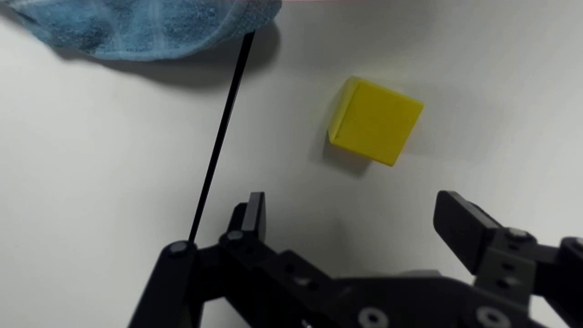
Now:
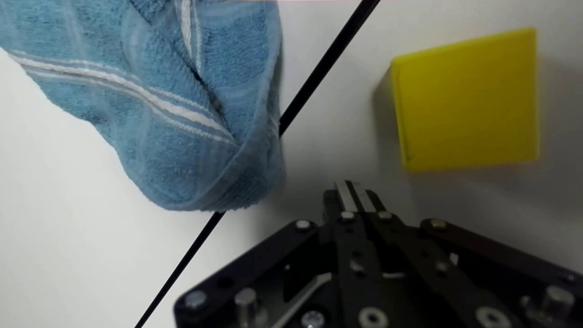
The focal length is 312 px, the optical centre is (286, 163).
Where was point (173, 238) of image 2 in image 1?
[196, 143]
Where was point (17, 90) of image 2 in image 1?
out of view
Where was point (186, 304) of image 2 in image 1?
on the gripper
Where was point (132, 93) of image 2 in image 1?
out of view
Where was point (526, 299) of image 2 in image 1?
on the gripper
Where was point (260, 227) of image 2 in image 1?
[271, 92]
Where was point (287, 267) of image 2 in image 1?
on the gripper
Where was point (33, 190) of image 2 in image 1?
[39, 166]
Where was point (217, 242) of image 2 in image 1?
[237, 126]
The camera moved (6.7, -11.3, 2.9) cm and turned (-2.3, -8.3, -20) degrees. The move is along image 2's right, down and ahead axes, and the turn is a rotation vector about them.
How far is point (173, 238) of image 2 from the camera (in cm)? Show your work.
Same point in image 1: (196, 143)
Lens distortion: small
Corrected for the turn = (196, 143) rotated by (2.3, 8.3, 20) degrees = (256, 110)
Parallax in y = 110 - 238 = -128 px
Pixels from centre = 110 - 163 = -53 px
Depth = (focal length * move down - pixels from centre * move ahead) / parallax = (312 * (-11.3) - (-53) * 2.9) / (-128) = (-3525.6 - (-153.7)) / (-128) = -3371.9 / (-128) = 26.3 cm
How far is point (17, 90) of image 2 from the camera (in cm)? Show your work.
Same point in image 1: out of view, so can't triangulate
Depth by eye ≈ 27.9 cm
